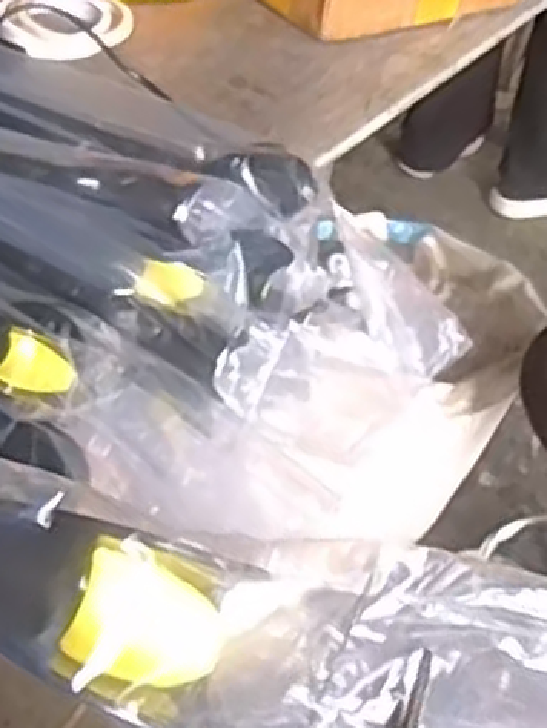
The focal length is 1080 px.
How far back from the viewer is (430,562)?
0.701ft

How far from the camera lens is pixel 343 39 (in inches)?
35.20

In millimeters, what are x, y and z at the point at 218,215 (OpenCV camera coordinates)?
(-30, -82, 590)

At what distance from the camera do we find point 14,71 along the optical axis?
0.700 meters

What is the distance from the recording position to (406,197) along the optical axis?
216.5 cm

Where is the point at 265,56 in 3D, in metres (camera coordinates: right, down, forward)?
(-0.006, -0.253, 0.863)

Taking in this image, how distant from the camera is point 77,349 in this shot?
0.490 m

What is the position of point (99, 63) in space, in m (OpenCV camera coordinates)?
(-0.133, -0.230, 0.798)

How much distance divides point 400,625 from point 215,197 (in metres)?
0.383

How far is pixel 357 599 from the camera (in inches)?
8.39

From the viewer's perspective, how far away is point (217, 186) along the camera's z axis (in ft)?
1.860

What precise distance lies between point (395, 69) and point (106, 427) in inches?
20.12

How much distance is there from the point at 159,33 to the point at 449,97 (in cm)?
130.9

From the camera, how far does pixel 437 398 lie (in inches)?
46.81

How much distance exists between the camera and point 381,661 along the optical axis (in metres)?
0.218
